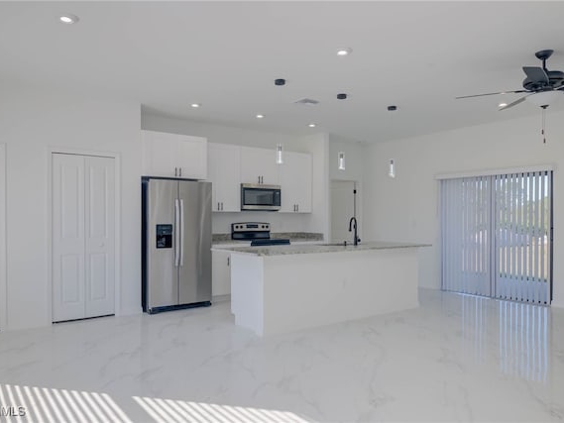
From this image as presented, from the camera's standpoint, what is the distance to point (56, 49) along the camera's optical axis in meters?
3.63

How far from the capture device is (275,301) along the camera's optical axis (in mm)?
4515

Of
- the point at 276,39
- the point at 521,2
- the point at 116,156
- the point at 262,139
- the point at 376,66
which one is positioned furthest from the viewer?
the point at 262,139

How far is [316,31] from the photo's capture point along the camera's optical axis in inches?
131

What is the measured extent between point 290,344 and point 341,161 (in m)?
2.13

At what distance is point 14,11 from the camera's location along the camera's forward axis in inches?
116

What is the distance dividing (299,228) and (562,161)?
4.10m

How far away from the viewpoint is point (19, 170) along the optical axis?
183 inches

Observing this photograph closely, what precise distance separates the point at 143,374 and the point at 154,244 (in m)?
2.32

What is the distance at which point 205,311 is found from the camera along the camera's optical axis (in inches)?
218

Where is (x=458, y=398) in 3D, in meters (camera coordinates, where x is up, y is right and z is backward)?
(-1.28, 1.21, -2.92)

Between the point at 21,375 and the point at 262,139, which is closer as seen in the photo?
the point at 21,375

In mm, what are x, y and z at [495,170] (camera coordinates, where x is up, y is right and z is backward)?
(620, 3244, -6501)

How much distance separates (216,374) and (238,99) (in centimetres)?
332

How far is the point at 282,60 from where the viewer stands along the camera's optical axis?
397cm

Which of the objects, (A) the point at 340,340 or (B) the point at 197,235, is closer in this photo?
(A) the point at 340,340

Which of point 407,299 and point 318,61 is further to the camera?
point 407,299

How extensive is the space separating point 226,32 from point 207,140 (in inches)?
129

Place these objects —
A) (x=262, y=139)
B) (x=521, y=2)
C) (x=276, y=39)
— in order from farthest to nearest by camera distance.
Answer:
1. (x=262, y=139)
2. (x=276, y=39)
3. (x=521, y=2)

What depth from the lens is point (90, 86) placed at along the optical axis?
469cm

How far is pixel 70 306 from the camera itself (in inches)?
196

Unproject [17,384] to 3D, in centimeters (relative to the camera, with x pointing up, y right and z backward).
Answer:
(-129, -197, -310)

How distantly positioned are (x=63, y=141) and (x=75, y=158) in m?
0.24
